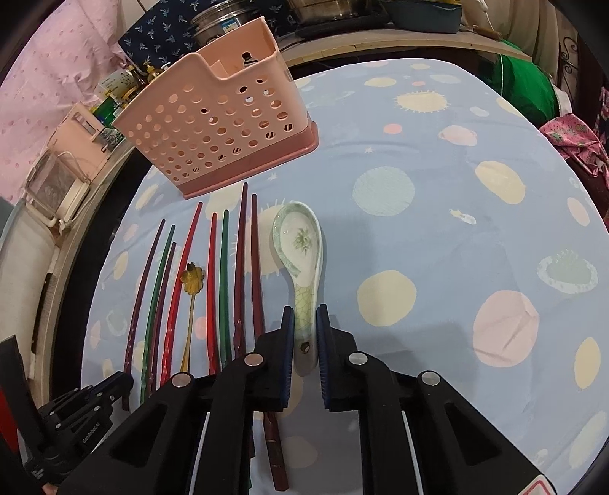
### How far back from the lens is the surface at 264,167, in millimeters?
about 228 millimeters

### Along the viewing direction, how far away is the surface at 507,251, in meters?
about 0.110 meters

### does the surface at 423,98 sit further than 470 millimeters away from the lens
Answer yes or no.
no

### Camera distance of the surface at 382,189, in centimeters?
about 16.6 centimeters

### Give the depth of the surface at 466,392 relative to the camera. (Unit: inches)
about 3.4 inches

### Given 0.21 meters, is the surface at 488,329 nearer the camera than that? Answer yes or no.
yes

